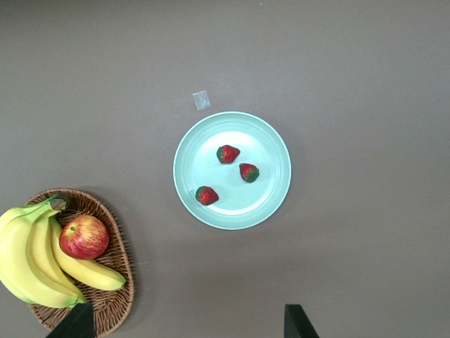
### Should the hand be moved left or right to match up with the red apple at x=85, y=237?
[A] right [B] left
B

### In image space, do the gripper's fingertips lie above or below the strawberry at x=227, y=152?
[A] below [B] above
A

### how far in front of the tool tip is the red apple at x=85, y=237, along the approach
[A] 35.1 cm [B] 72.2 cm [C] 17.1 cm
A

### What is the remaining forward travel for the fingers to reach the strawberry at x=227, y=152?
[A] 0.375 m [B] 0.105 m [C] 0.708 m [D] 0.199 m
A

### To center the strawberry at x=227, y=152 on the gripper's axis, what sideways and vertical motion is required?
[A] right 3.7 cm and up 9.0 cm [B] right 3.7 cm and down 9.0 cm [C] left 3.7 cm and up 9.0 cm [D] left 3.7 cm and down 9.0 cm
A

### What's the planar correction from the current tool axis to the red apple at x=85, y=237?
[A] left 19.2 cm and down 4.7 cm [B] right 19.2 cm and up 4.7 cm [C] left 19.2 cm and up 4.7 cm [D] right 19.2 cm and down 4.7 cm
A

